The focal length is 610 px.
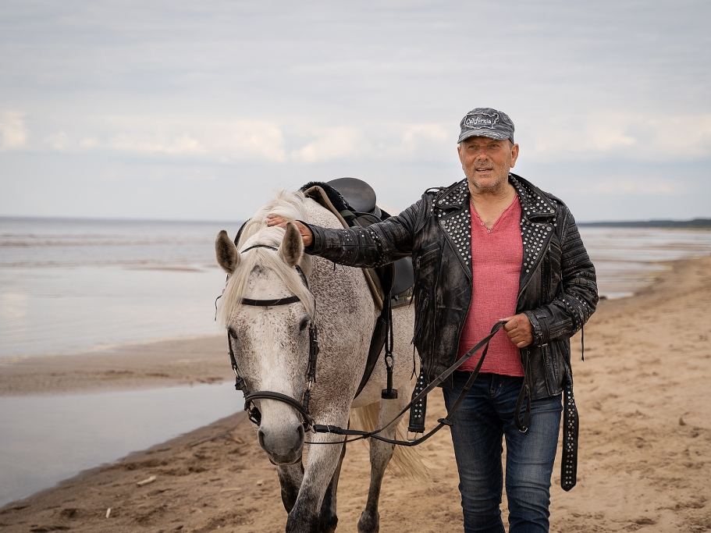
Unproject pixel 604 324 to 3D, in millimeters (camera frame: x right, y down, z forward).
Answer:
(4391, 1019, 10750)

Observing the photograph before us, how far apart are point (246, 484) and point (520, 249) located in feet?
10.7

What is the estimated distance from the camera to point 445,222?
8.28ft

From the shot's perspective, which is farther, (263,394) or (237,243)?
(237,243)

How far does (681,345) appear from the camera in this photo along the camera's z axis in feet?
26.3

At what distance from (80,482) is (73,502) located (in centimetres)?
40

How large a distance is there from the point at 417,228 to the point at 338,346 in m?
0.62

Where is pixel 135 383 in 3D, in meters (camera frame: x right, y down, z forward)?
(-2.69, 1.43, 7.50)

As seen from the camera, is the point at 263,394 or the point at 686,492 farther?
the point at 686,492

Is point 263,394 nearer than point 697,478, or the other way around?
point 263,394

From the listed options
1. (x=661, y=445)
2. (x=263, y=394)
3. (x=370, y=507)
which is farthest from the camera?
(x=661, y=445)

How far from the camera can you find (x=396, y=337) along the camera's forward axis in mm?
3525

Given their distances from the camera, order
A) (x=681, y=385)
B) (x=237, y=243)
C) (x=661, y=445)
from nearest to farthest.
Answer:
(x=237, y=243), (x=661, y=445), (x=681, y=385)

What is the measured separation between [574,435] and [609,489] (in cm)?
202

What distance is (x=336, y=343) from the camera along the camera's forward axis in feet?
8.72

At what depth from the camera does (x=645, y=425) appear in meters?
5.22

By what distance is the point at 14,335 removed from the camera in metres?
9.96

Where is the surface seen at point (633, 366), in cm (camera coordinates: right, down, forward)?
(331, 119, 726)

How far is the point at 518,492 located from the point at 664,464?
2.67 meters

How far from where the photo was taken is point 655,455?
4566 mm

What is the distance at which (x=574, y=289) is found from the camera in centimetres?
240

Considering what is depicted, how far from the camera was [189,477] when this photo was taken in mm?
4854

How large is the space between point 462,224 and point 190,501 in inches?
122
